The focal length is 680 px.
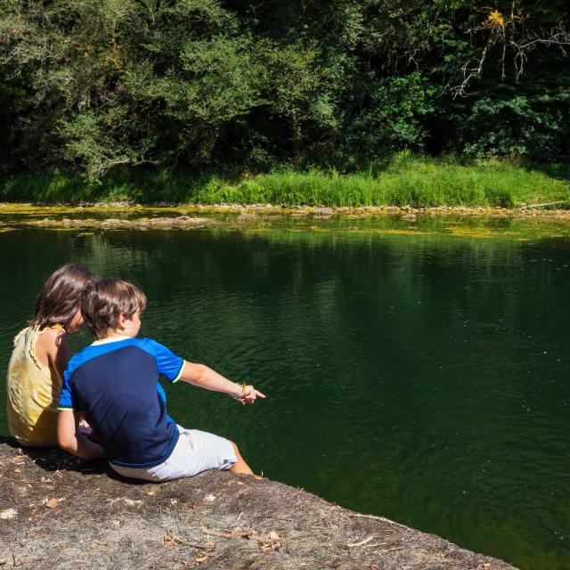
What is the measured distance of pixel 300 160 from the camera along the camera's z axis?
23625 mm

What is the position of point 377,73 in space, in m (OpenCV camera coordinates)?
(3.45, -7.92, 25.44)

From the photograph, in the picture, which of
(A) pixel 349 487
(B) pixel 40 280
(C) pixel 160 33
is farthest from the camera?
(C) pixel 160 33

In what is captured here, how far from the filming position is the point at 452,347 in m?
7.18

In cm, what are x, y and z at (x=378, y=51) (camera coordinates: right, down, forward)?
(335, -834, 2423)

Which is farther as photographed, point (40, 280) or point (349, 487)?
point (40, 280)

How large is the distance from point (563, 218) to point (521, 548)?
1520 cm

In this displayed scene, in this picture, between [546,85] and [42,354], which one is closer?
[42,354]

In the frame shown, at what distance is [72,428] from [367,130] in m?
21.8

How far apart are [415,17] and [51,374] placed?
22.8m

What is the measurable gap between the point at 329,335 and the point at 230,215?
12.6m

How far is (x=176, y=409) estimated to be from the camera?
567 centimetres

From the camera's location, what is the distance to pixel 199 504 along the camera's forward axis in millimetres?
3273

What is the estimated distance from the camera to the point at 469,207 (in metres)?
19.6

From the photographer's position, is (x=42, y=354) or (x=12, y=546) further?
(x=42, y=354)

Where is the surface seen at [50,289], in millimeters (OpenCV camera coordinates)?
(-1212, 21, 3510)

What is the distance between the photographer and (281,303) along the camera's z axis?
30.3ft

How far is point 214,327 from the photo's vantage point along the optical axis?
805cm

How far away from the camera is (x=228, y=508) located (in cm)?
325

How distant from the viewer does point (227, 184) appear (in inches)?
909

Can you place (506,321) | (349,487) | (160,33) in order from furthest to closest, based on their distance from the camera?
(160,33)
(506,321)
(349,487)

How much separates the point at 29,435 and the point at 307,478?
180cm

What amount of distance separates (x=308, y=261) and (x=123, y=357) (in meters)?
9.24
